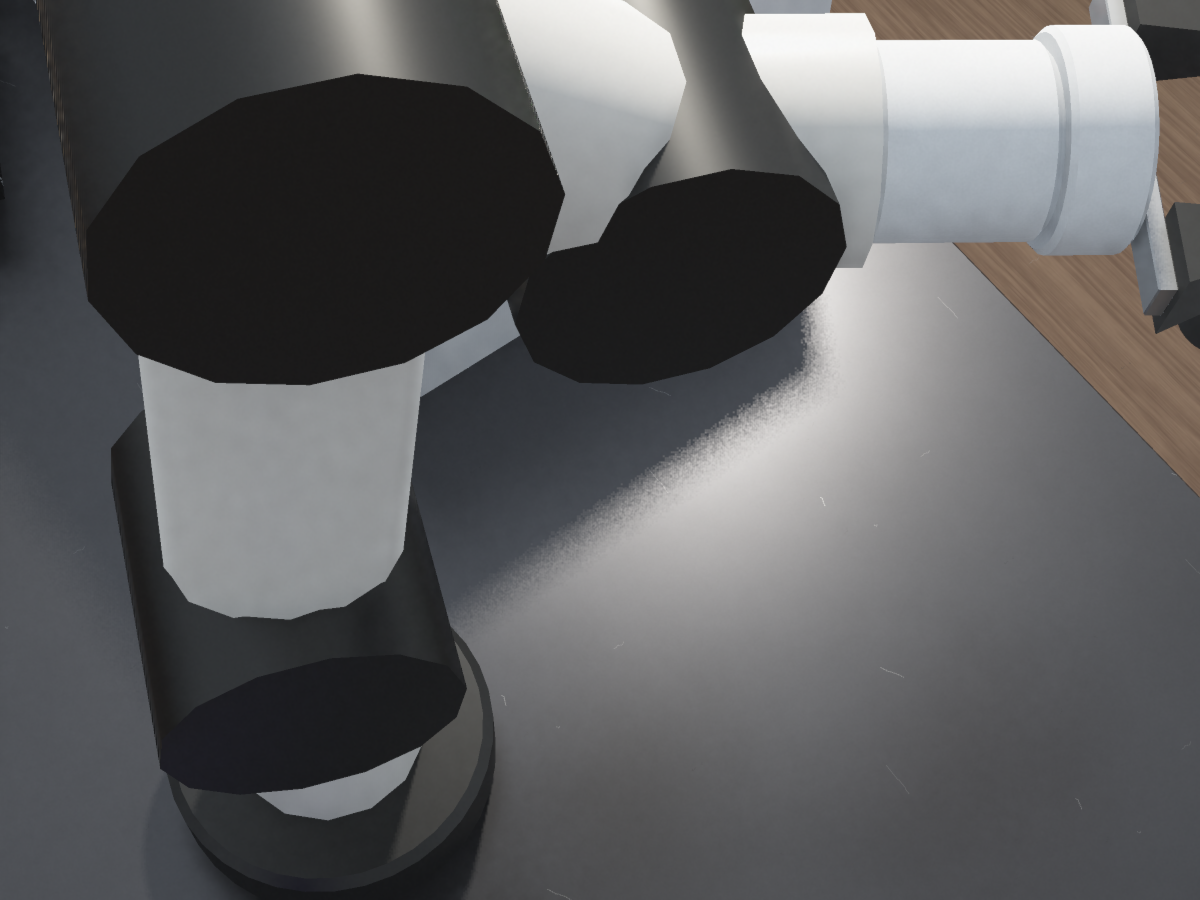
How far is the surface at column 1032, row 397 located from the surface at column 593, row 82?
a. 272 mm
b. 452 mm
b
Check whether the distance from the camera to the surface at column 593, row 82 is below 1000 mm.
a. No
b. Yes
b
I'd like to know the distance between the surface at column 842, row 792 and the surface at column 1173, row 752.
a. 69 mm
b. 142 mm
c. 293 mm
b
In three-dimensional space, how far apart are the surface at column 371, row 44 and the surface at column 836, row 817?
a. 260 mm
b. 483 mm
b
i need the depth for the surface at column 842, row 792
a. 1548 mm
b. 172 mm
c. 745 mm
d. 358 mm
c
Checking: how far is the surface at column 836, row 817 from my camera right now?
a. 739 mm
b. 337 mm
a
